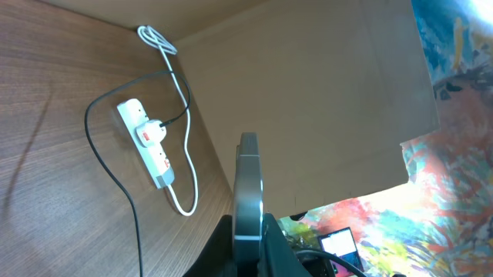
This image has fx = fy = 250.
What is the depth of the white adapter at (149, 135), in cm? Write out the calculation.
Actual size ~ 20.1 cm
Edge pixels: (132, 99), (172, 182)
Size in the image = sqrt((172 - 132)**2 + (182 - 99)**2) = 92 px
Depth = focal length * actual size / size in the image = 250 * 20.1 / 92 = 54.6 cm
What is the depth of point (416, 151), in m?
2.174
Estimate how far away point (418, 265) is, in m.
2.448
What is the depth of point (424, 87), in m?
0.797
